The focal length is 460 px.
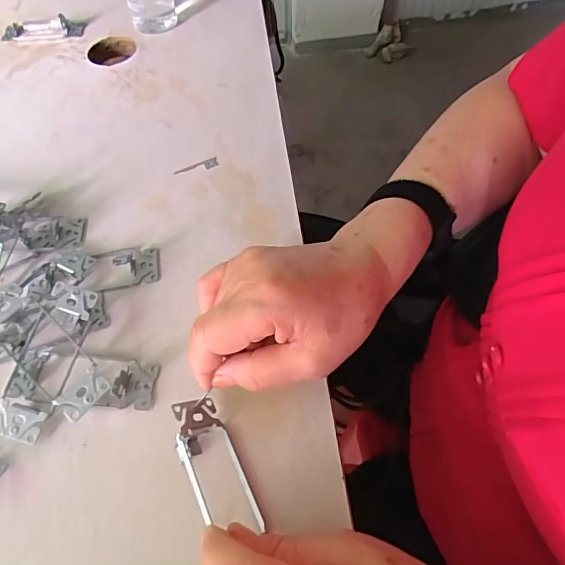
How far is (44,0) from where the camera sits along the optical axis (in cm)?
58.9

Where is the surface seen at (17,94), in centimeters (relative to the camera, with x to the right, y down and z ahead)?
(-30.4, -21.5, 48.8)

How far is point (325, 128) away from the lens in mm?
1427

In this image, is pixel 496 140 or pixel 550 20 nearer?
pixel 496 140

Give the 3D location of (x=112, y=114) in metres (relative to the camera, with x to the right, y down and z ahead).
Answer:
(-0.184, -0.181, 0.466)

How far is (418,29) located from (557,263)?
1.66m

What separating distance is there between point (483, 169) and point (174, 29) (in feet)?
1.38

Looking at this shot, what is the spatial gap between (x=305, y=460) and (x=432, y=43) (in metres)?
1.68

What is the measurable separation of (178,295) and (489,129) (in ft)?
0.87

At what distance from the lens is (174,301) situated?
0.35 meters

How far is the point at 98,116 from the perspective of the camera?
463 mm

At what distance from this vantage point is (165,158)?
0.43m

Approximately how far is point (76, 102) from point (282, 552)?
0.47m

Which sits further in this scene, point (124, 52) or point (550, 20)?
point (550, 20)

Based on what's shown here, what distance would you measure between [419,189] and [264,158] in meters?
0.17

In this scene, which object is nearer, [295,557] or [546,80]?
[295,557]

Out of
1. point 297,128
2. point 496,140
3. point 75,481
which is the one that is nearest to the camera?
point 75,481

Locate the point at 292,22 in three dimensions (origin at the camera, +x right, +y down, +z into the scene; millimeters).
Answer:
(33, -915, 1532)

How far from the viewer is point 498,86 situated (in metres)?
0.36

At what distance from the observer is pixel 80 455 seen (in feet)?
0.99

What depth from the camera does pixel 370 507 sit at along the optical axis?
43.2 cm

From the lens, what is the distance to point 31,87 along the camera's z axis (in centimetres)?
49.6

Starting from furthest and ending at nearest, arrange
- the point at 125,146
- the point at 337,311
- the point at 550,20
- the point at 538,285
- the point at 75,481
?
the point at 550,20 → the point at 125,146 → the point at 75,481 → the point at 337,311 → the point at 538,285
